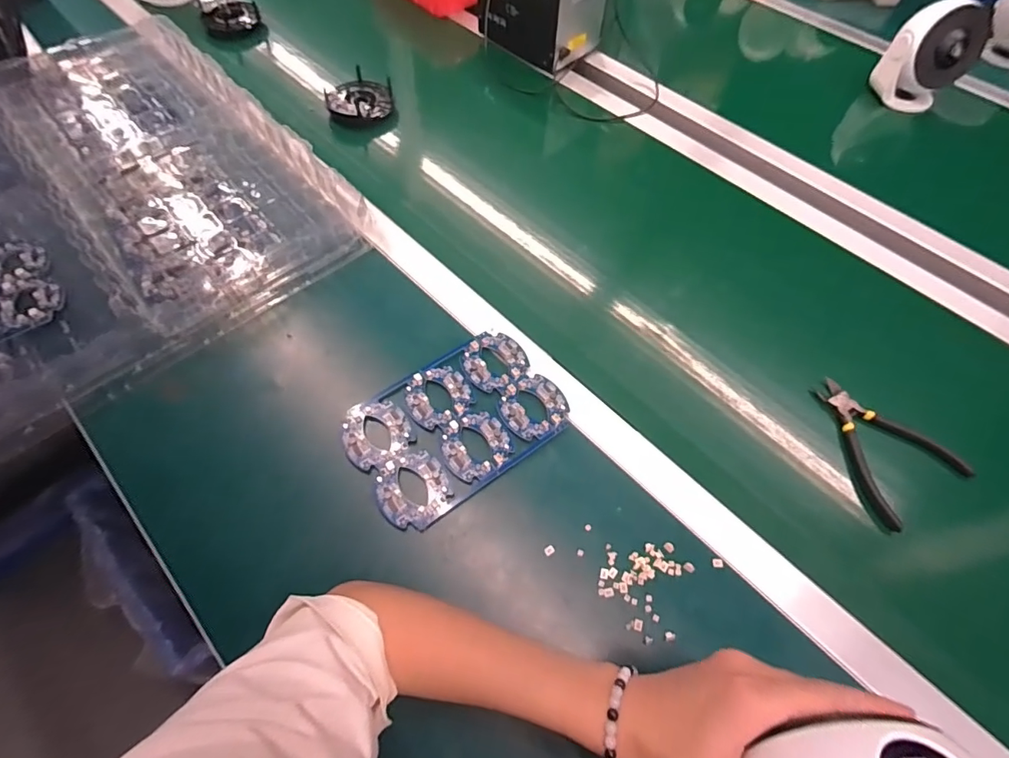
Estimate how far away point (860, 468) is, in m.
0.46
